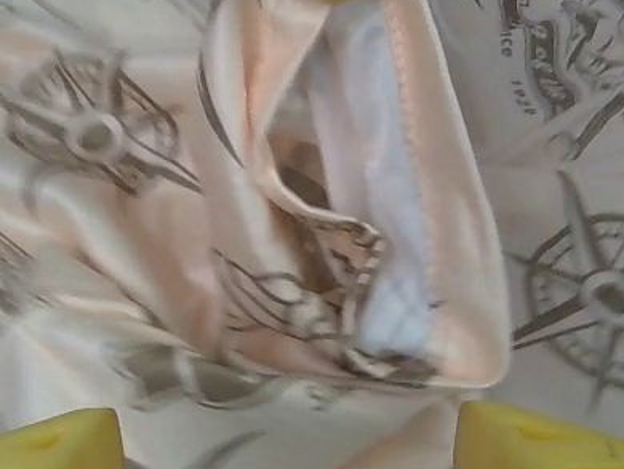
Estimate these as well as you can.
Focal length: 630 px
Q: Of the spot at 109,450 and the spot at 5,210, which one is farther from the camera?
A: the spot at 5,210
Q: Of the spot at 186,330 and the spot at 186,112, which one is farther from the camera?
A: the spot at 186,112
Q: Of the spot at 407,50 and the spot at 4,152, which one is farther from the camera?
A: the spot at 4,152
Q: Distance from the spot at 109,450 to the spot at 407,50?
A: about 114 mm
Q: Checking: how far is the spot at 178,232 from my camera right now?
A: about 243 mm
